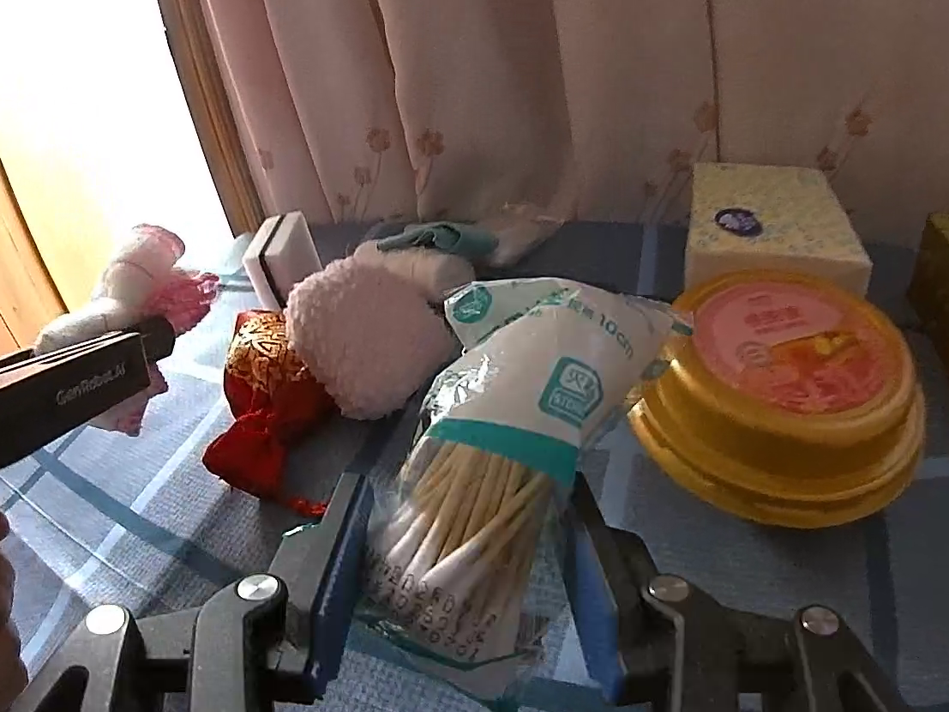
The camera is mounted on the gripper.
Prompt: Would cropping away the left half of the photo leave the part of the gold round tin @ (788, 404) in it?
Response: yes

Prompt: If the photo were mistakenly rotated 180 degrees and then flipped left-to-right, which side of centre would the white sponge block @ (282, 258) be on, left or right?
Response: left

